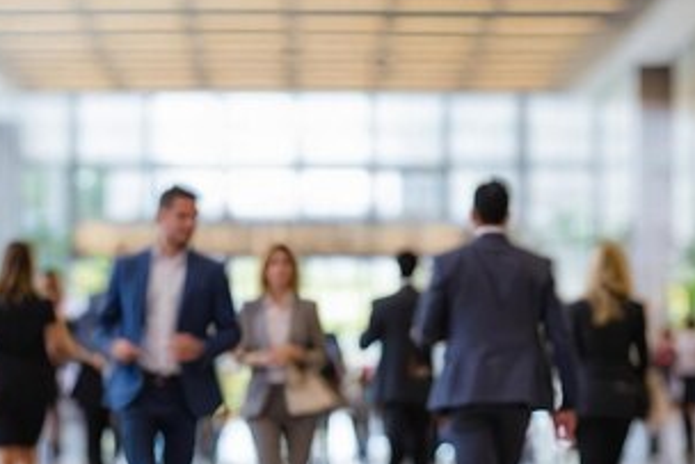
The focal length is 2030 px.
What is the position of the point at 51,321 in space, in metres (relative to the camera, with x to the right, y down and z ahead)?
(-1.57, 0.47, 10.72)

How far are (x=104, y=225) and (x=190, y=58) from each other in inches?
409

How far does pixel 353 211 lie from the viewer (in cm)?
3614

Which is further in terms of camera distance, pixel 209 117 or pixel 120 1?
pixel 209 117

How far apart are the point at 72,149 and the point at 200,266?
27.6 metres

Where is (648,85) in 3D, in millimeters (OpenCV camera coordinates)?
(4487, -2182, 30467)

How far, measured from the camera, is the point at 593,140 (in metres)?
35.1

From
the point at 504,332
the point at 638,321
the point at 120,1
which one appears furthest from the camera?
the point at 120,1

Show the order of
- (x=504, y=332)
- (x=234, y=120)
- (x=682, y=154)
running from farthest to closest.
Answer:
1. (x=234, y=120)
2. (x=682, y=154)
3. (x=504, y=332)

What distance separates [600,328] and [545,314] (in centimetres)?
193

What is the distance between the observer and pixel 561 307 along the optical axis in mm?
8120

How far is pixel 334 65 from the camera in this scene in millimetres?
26818

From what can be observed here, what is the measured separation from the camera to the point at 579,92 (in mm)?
31743

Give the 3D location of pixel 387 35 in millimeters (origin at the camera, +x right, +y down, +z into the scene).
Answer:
(480, -2366, 24509)

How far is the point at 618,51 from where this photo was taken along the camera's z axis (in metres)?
27.6

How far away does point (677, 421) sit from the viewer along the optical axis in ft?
94.0

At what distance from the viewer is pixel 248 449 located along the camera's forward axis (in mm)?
30916

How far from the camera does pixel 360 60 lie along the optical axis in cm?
2648

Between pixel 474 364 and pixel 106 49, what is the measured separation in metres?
17.8

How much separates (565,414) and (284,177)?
91.5ft

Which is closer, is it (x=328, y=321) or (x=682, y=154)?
(x=682, y=154)

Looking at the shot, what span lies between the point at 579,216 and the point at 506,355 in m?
27.5

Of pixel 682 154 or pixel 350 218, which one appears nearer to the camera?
pixel 682 154
